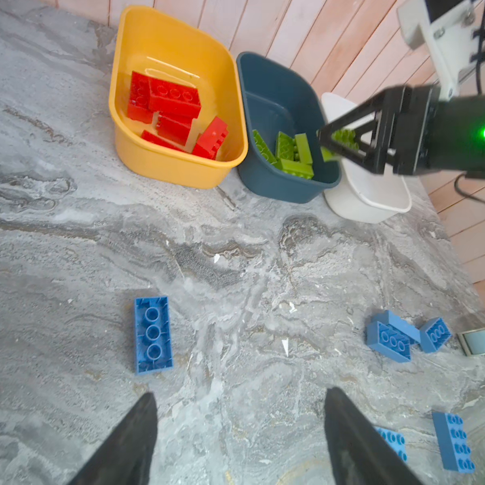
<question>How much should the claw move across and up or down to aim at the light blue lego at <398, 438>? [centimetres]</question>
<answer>19.3 right; 25.9 down</answer>
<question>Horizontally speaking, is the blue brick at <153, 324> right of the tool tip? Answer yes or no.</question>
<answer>no</answer>
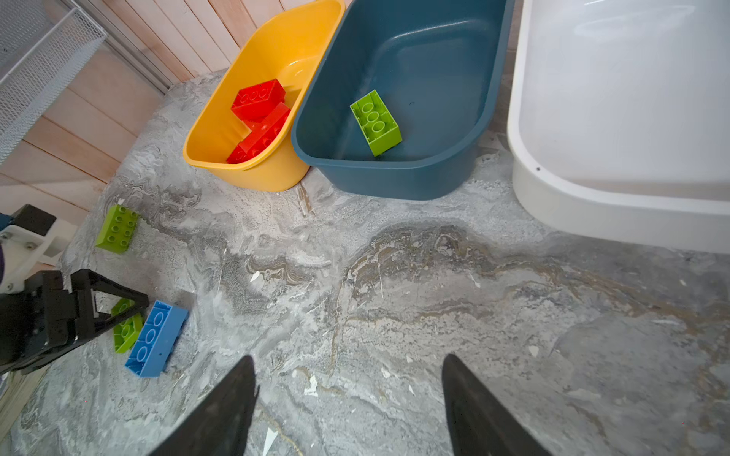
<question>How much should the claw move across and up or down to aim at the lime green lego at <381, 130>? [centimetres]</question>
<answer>2.8 right; 5.3 up</answer>
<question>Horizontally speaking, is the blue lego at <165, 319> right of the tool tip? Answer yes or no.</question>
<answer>no</answer>
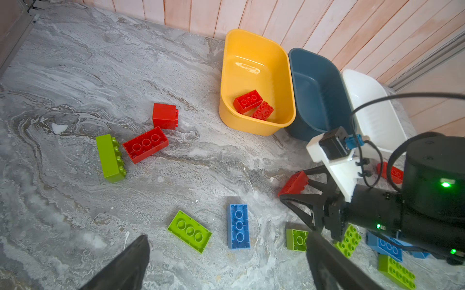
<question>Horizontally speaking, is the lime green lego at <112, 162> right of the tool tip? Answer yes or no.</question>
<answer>no</answer>
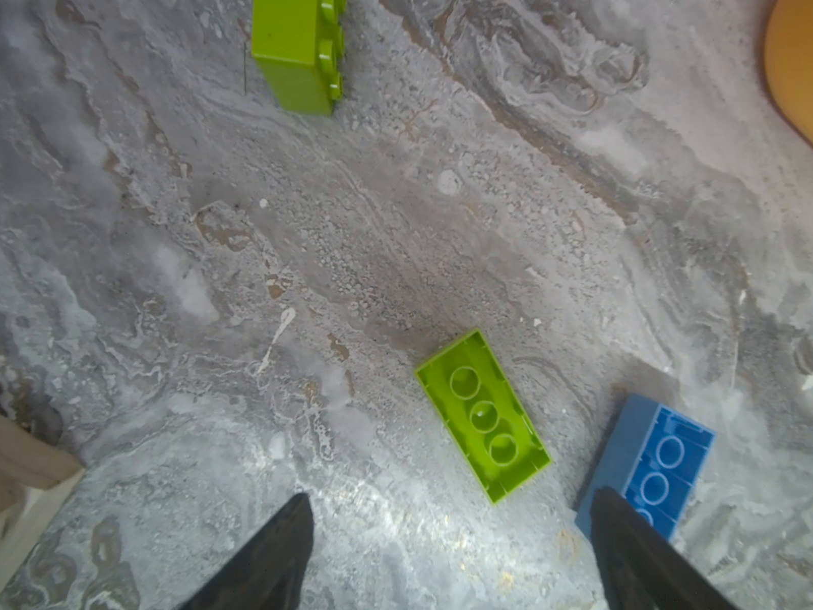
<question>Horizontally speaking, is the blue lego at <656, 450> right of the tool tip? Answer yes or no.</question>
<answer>yes</answer>
